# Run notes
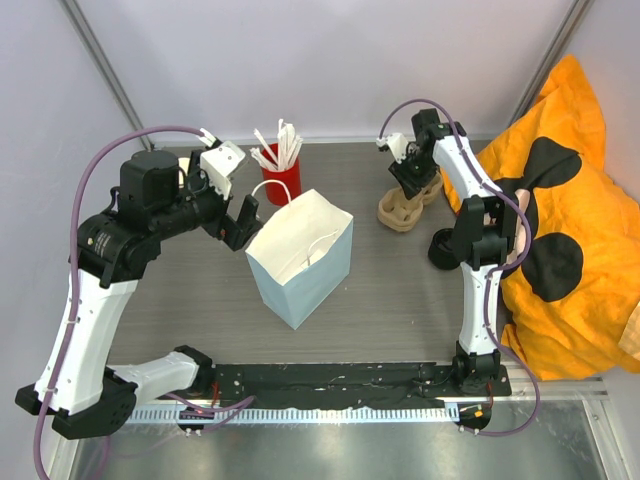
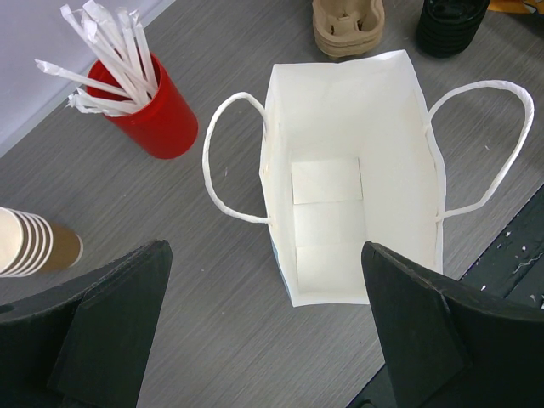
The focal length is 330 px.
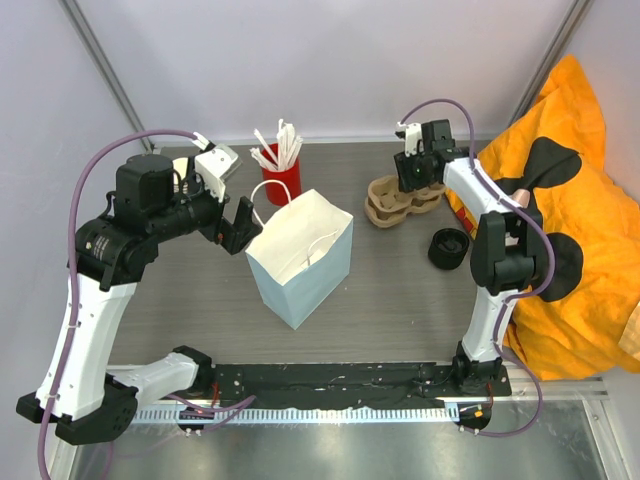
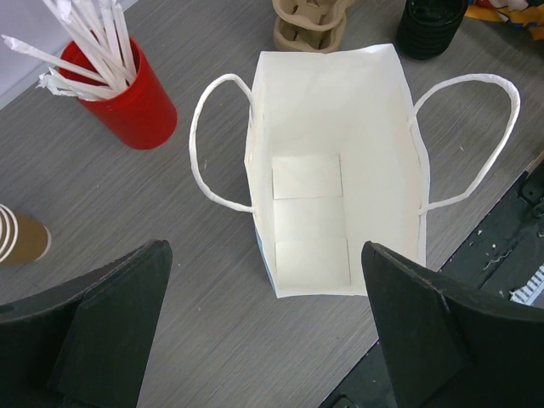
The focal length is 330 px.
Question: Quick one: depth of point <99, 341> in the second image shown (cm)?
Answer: ~8.7 centimeters

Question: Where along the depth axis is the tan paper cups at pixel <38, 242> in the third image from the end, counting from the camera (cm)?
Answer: ~43.8 centimeters

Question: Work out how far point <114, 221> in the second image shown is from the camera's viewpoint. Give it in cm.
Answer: ~55.3 centimeters

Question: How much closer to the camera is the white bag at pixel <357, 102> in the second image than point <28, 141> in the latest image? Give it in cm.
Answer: 20.7 centimeters

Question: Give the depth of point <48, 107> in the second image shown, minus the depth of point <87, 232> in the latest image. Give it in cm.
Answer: 9.5 centimeters

